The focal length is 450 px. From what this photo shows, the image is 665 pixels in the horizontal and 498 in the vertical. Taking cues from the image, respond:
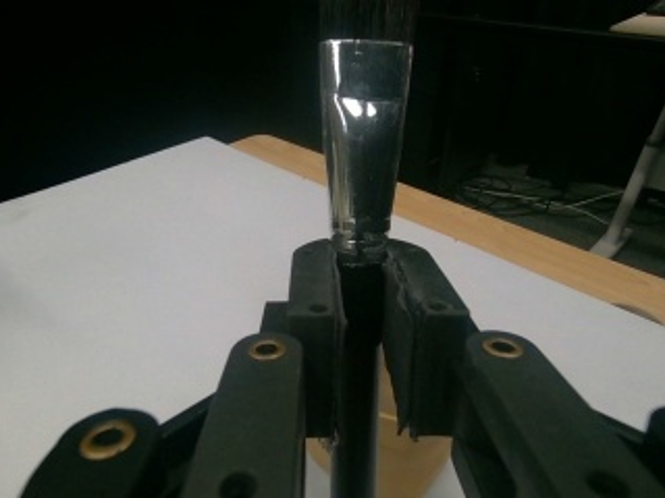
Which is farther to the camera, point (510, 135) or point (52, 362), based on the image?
point (510, 135)

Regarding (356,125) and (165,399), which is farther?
(165,399)

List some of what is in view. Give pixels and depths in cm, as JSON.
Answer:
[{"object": "brush", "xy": [362, 156], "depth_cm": 8.0}]

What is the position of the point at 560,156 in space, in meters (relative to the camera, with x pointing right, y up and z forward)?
(0.955, 0.389, 1.924)

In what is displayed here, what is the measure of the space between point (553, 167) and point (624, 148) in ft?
0.865

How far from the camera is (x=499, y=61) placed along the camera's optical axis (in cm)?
169.3

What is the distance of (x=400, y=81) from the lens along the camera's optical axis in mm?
79

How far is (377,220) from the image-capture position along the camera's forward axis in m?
0.084

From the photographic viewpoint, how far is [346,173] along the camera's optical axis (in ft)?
0.266

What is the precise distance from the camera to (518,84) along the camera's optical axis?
6.219 ft

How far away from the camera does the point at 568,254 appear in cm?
44.8

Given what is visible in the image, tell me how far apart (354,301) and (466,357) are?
0.083ft

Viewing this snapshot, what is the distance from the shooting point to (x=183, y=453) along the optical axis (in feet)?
0.202

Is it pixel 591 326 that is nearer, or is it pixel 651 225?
pixel 591 326

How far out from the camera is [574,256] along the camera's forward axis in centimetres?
44.6

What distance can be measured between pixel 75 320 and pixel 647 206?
2.101 metres

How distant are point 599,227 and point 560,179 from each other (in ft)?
1.051

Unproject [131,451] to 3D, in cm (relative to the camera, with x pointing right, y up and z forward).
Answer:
(-2.3, -2.4, 5.1)
